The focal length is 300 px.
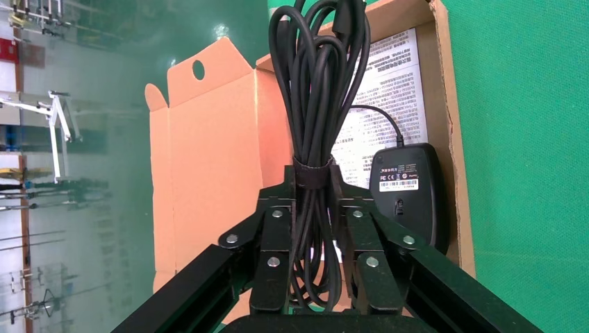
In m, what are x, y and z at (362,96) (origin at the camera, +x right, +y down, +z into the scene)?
(0.061, -0.067, 0.272)

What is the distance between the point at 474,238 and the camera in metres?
0.22

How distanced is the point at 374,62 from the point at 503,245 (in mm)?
174

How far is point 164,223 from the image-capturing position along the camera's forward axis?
1.456 ft

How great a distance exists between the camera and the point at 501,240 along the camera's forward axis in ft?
0.68

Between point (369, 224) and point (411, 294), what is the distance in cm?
2.7

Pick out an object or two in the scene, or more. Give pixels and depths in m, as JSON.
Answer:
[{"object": "mouse", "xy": [407, 193], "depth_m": 0.232}, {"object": "white printed sheet", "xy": [395, 83], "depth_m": 0.251}]

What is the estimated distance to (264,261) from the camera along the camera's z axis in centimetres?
9.5

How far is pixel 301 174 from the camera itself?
15.1 centimetres

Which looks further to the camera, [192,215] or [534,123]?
[192,215]

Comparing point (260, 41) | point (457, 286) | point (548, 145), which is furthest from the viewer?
point (260, 41)

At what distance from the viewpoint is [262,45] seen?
0.35 m

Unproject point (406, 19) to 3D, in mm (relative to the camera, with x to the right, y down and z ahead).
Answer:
(85, -115, 229)

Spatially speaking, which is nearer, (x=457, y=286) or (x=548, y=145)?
(x=457, y=286)

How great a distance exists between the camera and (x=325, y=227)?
0.16m

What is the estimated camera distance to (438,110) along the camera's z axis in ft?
0.75

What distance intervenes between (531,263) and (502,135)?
0.285ft

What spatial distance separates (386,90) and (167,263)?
1.257 ft
